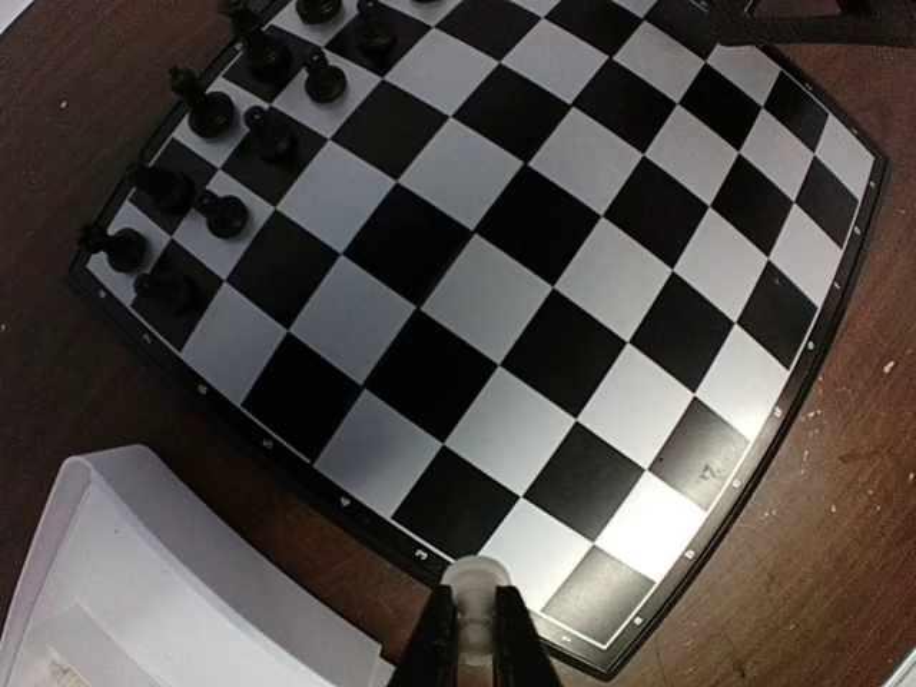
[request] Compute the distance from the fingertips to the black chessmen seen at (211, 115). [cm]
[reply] 18.3
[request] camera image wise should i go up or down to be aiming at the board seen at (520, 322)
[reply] up
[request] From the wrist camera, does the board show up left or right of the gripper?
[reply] right
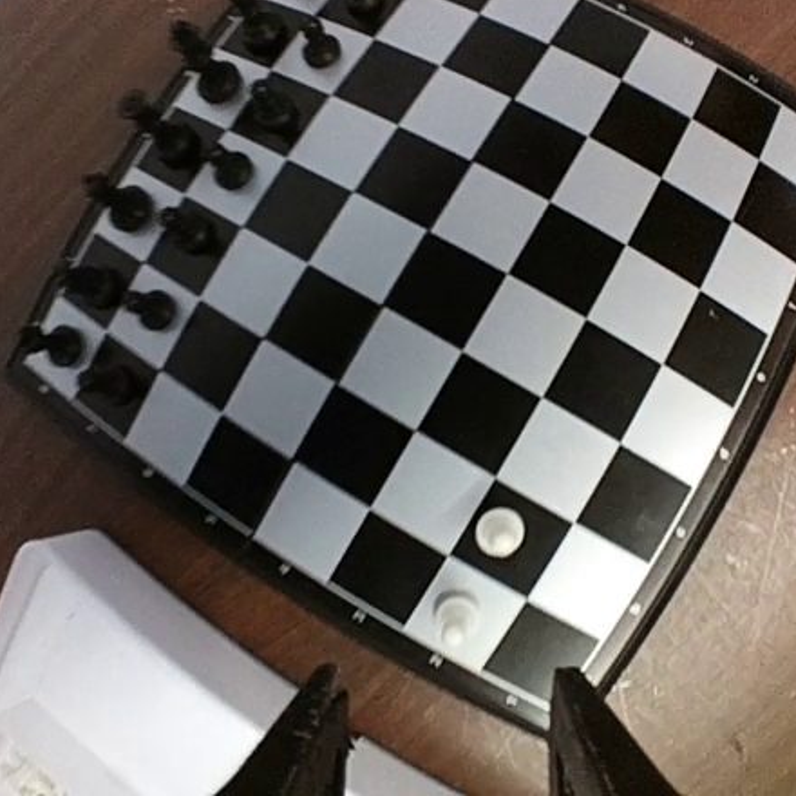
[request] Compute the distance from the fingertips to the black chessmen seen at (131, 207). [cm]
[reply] 21.3
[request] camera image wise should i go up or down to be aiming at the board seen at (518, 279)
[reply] up
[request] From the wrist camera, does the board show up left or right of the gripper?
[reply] right
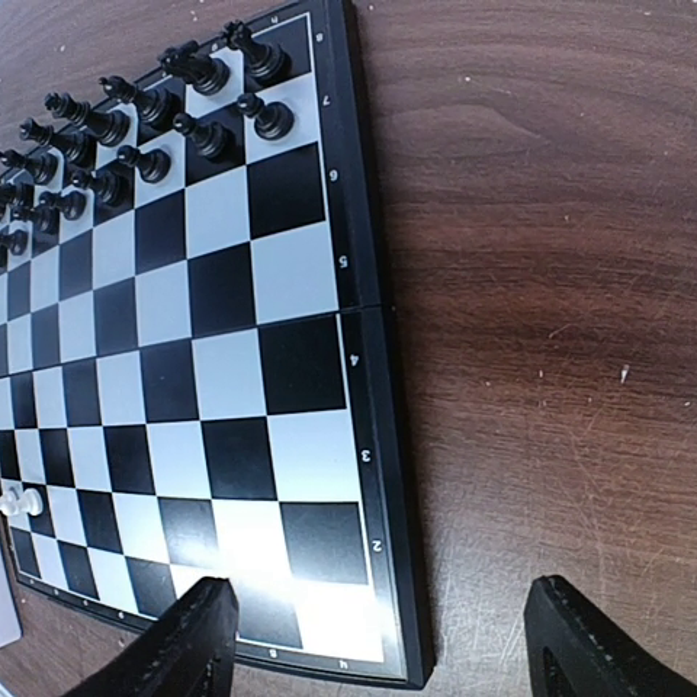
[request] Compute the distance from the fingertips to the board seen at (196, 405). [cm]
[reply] 12.0
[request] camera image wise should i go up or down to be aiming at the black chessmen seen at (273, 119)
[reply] up
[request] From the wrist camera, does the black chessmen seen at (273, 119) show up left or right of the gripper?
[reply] left
